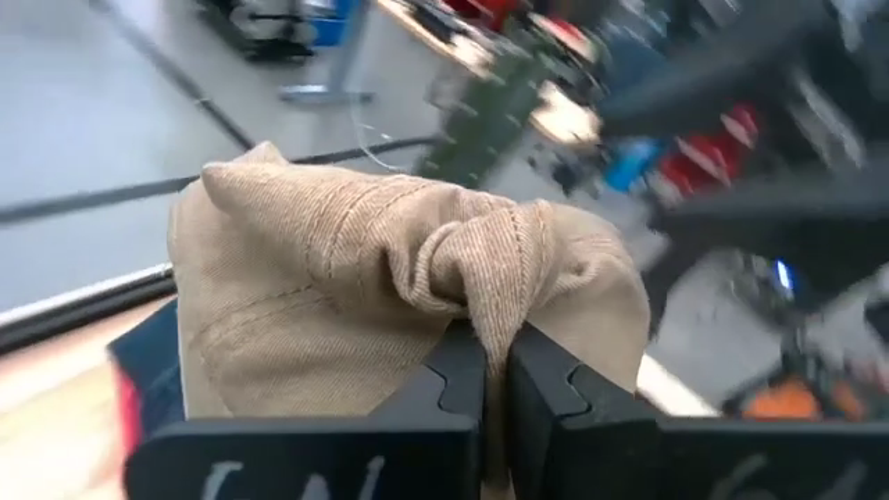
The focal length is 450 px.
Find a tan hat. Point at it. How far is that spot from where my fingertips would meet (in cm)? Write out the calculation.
Where the fingertips would meet: pixel (489, 333), depth ≈ 11.0 cm
Tan hat: pixel (335, 259), depth ≈ 10.0 cm
Ahead = object depth - fingertip depth = 10.0 - 11.0 = -1.0 cm
Right of the fingertips ≈ -3.5 cm
Down from the fingertips ≈ -1.8 cm
Straight-line distance = √(ahead² + right² + down²) = √((-1.0)² + (-3.5)² + (-1.8)²) = 4.1 cm
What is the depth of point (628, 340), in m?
0.119
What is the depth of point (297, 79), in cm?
312.0
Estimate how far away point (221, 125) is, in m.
2.332
